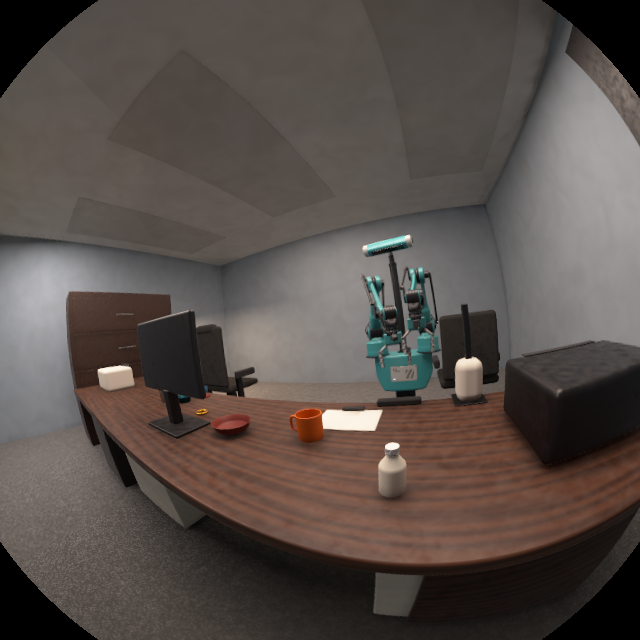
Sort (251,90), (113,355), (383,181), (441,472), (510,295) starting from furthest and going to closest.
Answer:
1. (510,295)
2. (383,181)
3. (113,355)
4. (251,90)
5. (441,472)

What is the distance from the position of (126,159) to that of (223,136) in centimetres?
104.8

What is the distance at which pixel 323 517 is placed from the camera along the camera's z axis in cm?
39.8

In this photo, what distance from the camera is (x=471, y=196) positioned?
2.996 m

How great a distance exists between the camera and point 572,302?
1324 millimetres

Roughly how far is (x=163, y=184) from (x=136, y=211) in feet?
2.484

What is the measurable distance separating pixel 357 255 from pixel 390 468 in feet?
13.579

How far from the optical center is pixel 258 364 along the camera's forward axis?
5238 millimetres

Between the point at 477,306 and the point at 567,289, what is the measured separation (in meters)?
2.028

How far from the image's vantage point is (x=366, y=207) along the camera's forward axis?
3527mm

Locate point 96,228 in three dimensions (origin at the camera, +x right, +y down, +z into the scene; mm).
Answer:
(-3391, -1388, 2204)

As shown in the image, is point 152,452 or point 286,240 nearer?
point 152,452

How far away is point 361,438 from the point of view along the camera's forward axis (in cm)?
77.9

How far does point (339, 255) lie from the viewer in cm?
438.3

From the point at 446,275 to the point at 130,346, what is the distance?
4988 mm

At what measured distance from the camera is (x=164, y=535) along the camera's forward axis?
75.8 cm

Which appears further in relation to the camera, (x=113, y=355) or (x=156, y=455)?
(x=113, y=355)

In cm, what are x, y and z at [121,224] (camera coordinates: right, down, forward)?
(-297.9, -143.3, 242.0)

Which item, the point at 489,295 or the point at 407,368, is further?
the point at 489,295

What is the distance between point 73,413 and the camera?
197.9 cm

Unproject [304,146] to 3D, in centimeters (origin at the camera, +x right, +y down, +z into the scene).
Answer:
(-15.9, -178.1, 194.9)

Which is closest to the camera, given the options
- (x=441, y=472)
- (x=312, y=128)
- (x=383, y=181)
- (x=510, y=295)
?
(x=441, y=472)

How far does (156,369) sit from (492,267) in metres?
4.615
